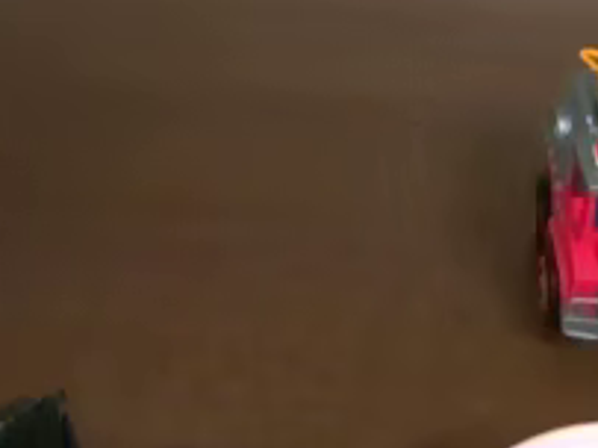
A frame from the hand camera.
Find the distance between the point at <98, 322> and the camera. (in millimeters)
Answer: 387 mm
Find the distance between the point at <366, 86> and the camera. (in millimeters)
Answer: 511 mm
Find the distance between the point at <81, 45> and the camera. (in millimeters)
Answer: 583 mm
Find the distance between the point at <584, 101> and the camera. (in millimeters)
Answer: 348 mm
